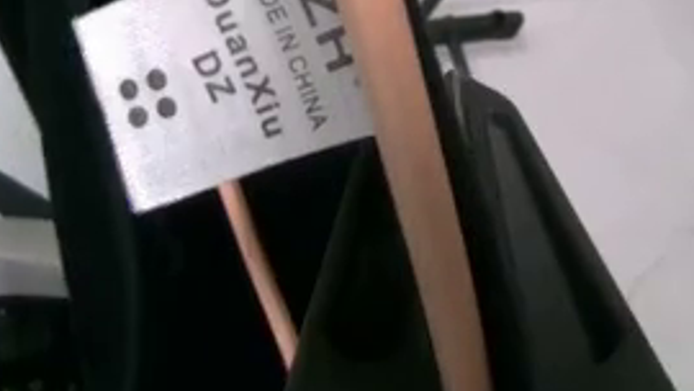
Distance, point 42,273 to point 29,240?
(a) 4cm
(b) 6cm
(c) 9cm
(a) 4cm
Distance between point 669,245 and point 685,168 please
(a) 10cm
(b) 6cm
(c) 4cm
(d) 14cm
(d) 14cm
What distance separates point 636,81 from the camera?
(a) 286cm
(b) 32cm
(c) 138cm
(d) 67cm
(c) 138cm
